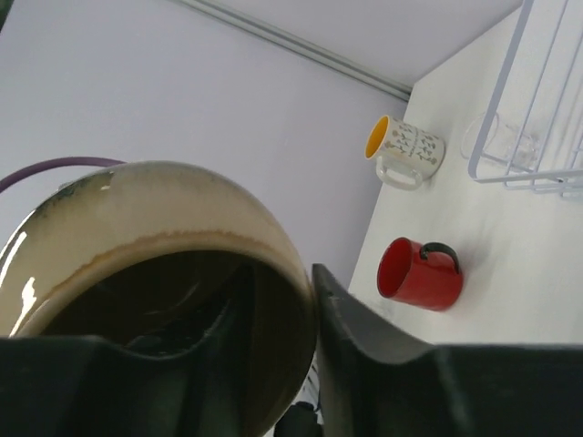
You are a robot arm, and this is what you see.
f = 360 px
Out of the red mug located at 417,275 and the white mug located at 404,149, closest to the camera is the red mug.
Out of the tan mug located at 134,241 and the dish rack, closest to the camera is the tan mug.
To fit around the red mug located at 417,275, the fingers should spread 5in.
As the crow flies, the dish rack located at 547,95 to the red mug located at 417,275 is 11in.
